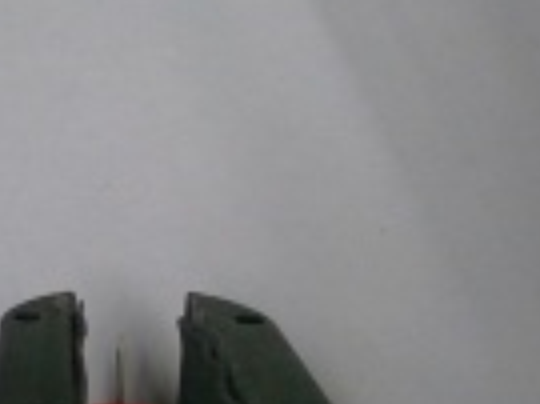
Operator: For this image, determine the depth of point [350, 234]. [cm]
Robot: It's 12.6 cm away.
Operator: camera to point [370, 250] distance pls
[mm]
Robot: Its depth is about 125 mm.
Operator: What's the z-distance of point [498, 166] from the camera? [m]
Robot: Roughly 0.132 m.
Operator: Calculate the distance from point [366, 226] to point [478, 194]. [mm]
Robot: Roughly 16 mm.
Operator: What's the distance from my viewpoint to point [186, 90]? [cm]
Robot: 13.4 cm, roughly.
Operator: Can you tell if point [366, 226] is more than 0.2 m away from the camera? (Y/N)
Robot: N
